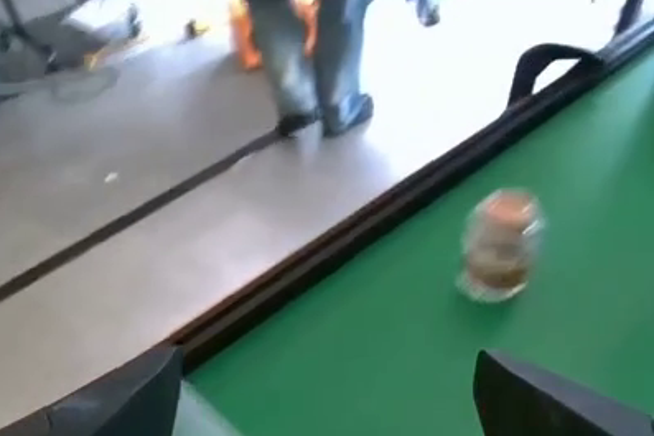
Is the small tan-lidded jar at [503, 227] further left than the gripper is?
No.
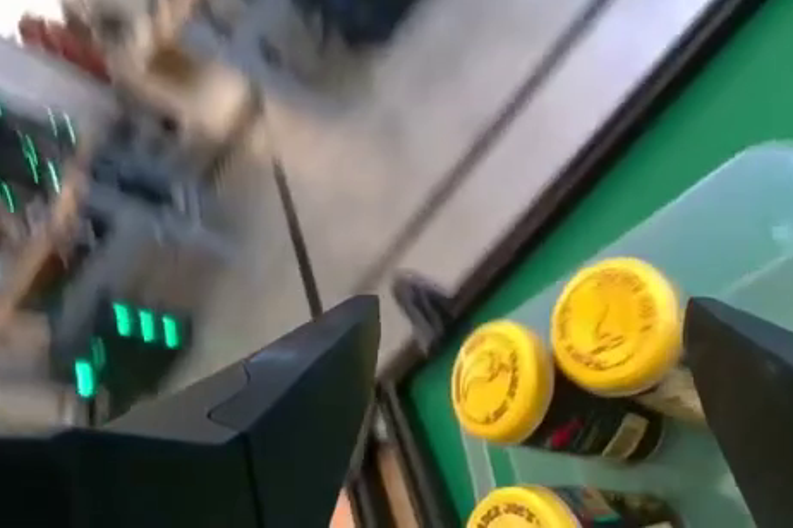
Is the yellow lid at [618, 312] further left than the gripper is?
No.
